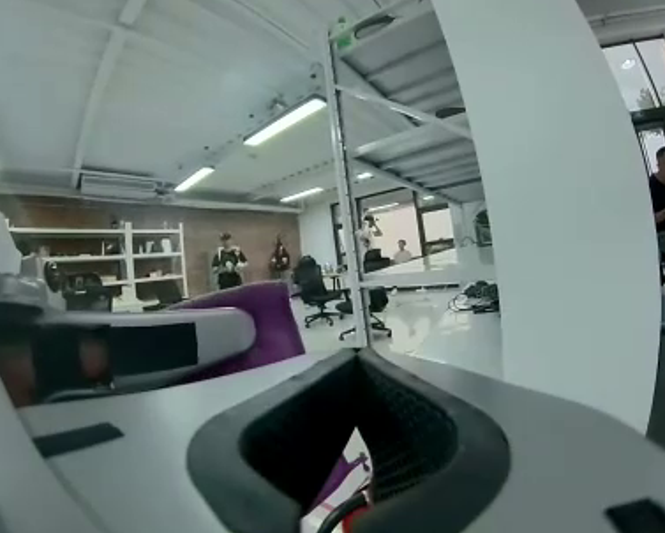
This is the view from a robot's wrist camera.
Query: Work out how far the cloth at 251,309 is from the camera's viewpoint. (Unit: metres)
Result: I'd estimate 0.152 m.
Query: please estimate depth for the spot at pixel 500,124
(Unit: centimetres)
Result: Maybe 33.4 cm.
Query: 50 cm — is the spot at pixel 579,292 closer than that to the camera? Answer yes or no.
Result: yes
